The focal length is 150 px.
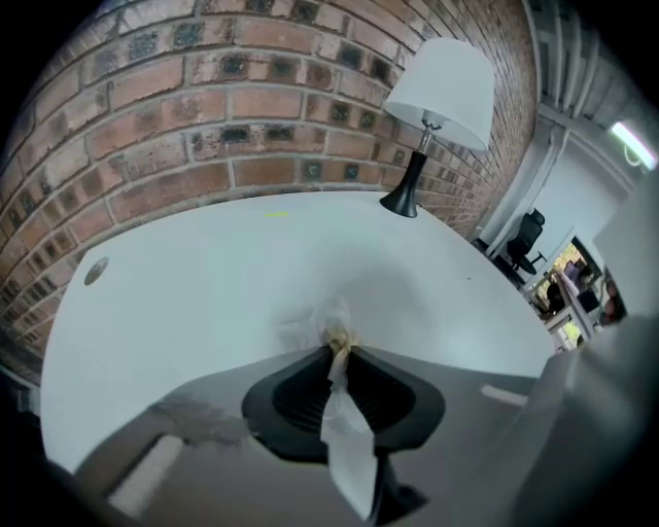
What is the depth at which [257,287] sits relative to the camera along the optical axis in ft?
0.46

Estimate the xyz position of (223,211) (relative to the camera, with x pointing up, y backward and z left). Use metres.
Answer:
(0.096, -0.220, 0.184)

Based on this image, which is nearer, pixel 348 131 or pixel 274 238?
pixel 274 238

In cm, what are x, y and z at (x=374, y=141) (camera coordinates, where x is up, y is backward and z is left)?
(30.1, -30.1, -9.4)

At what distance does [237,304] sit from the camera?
124 mm

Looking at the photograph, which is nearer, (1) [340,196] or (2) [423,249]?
(2) [423,249]

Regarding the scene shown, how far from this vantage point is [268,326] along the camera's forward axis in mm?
117

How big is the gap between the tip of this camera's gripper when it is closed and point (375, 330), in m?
0.04

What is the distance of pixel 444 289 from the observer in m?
0.18

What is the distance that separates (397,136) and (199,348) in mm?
535

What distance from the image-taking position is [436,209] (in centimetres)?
68.1

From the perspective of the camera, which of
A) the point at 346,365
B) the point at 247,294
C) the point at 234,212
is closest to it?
the point at 346,365

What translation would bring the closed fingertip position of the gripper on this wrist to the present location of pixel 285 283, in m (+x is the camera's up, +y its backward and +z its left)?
(0.039, -0.039, 0.056)

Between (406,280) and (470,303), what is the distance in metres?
0.11

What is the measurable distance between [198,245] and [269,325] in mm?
149

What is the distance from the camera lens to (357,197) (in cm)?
34.8

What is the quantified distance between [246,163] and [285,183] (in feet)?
0.28

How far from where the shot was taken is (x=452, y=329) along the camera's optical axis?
141 millimetres

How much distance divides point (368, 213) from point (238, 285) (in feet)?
0.84

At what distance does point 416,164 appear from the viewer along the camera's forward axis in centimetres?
27.1

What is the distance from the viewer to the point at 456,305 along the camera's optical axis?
167 mm

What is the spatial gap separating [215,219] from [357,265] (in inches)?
8.87

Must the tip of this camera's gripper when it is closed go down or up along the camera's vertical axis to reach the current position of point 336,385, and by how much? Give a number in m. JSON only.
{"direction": "down", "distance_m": 0.030}

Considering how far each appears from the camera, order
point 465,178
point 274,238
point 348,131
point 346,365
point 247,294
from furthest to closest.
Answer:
1. point 465,178
2. point 348,131
3. point 274,238
4. point 247,294
5. point 346,365

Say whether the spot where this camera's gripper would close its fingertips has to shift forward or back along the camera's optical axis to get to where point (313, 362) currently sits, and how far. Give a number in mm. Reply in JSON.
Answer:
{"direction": "back", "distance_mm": 30}

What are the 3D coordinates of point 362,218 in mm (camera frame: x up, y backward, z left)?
(91, -272, -52)

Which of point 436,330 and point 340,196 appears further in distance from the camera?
point 340,196
